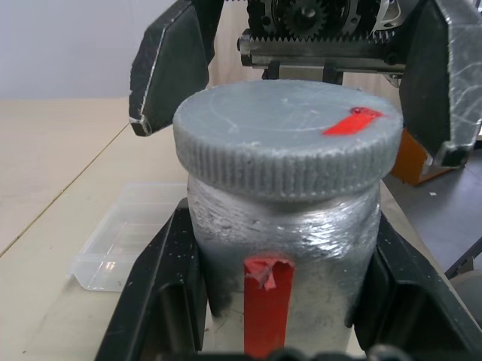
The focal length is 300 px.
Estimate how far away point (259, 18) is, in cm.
11.4
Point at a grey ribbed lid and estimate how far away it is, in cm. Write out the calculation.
Location: (280, 122)
Endpoints: (175, 140), (399, 140)
Apparent size = 399 - 175 = 224 px
Physical size ≈ 4.3 cm
Depth = focal length * physical size / apparent size = 300 * 4.3 / 224 = 5.8 cm
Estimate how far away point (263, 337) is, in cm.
6.7
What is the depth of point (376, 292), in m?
0.063
